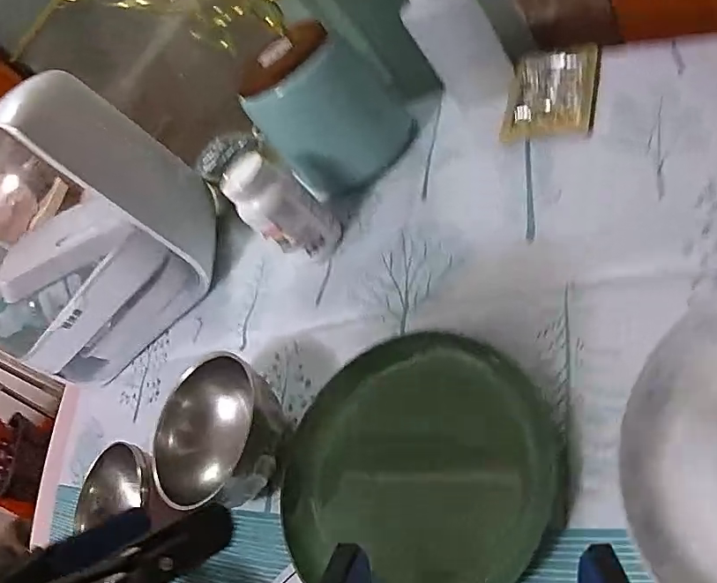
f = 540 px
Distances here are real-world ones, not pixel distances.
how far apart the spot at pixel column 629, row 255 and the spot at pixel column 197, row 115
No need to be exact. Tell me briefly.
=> Somewhere around 557 mm.
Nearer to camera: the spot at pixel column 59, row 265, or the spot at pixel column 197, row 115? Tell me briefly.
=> The spot at pixel column 59, row 265, I think.
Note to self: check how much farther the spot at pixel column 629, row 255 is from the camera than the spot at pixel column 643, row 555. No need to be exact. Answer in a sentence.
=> The spot at pixel column 629, row 255 is farther by 106 mm.
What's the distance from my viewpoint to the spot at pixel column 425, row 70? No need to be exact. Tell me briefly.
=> About 472 mm.
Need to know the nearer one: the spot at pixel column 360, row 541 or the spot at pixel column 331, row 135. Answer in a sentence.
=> The spot at pixel column 360, row 541 is closest.
